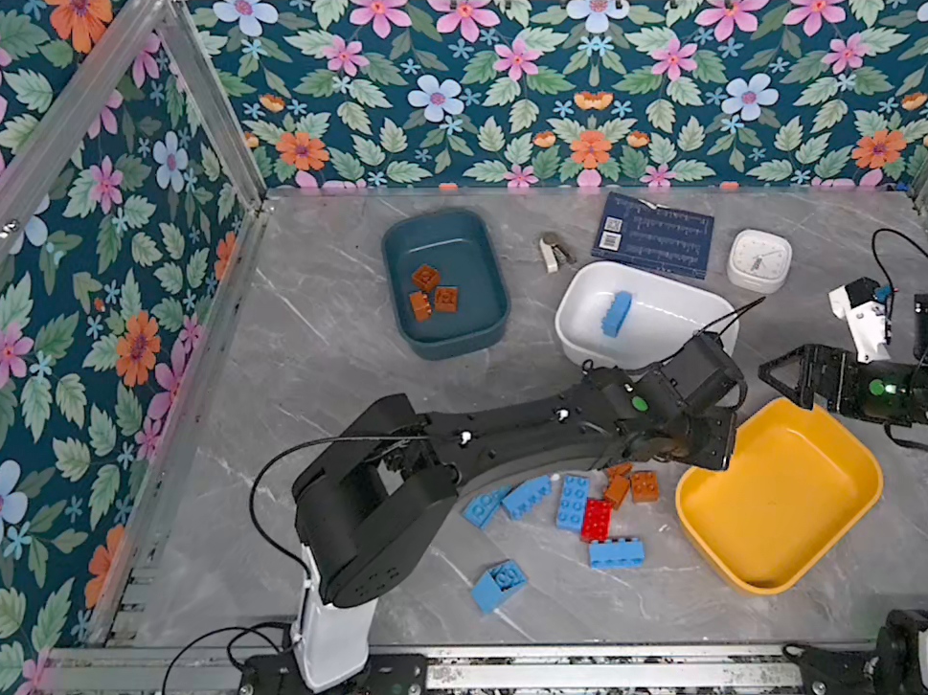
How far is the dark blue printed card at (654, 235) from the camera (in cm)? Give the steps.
Edge pixels: (600, 222), (708, 248)
Physical span ≈ 18.1 cm
Span in pixels = sqrt((708 - 600)^2 + (248 - 222)^2) = 111 px
Focal length ≈ 700 px
Distance = focal length * physical span / span in pixels = 700 * 18.1 / 111 = 114.1 cm
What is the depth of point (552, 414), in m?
0.56
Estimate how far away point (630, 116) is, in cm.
114.0
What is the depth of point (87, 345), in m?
0.86
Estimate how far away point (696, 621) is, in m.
0.80
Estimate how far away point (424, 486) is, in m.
0.46
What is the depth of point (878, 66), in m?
1.08
